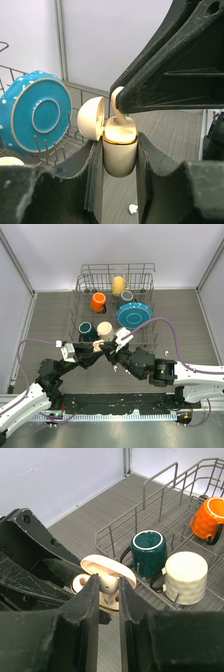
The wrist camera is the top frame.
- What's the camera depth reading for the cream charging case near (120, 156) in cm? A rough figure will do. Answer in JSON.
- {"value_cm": 11}
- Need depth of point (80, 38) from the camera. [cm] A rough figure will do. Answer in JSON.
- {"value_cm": 88}
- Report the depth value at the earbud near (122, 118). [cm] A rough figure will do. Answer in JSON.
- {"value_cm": 12}
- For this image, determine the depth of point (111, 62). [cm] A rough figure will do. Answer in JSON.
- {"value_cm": 86}
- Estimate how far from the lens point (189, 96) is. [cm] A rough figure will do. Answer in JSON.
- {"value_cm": 13}
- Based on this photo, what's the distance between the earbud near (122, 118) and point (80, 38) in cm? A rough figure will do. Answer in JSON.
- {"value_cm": 85}
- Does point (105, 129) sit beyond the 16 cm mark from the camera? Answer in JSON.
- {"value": false}
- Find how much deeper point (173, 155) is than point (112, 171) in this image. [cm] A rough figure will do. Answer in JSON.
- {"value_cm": 41}
